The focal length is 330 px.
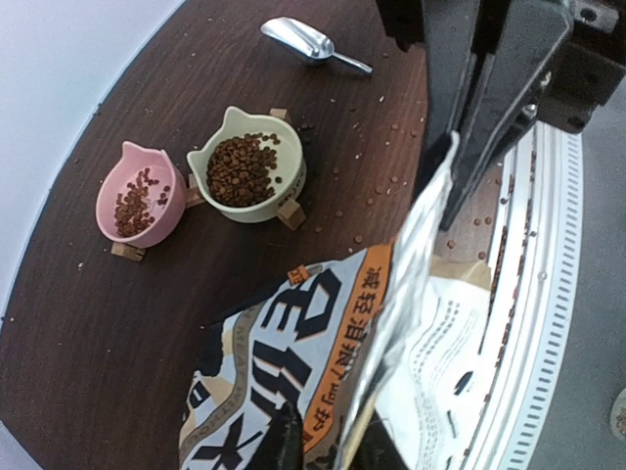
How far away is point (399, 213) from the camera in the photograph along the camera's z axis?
1.230 feet

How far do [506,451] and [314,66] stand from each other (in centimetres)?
58.1

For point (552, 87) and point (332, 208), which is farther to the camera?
point (332, 208)

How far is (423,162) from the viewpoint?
3.63 inches

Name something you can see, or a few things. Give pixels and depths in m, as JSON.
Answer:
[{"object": "pet food", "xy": [242, 168], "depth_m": 0.367}, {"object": "tabletop", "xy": [117, 343], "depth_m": 0.366}, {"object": "scoop", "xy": [313, 44], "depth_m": 0.423}, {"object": "pink bowl", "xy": [110, 196], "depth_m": 0.387}, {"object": "cream bowl", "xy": [293, 174], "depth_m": 0.344}]

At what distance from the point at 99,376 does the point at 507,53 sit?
0.51m

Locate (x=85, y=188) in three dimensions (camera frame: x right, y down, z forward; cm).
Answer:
(-39.4, -9.4, 44.9)

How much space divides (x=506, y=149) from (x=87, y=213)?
54.8 cm

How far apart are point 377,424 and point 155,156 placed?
42.0 centimetres

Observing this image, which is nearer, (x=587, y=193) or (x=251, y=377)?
(x=251, y=377)

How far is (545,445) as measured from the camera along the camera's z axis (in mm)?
273

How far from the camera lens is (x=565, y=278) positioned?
326 millimetres

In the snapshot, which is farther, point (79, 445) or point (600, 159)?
point (600, 159)

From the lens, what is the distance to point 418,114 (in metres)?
0.41

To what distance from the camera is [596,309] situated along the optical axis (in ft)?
1.01

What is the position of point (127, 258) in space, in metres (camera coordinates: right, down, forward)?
(-0.243, 0.016, 0.365)

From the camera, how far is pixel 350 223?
14.90 inches

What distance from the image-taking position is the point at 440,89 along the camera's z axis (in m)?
0.09
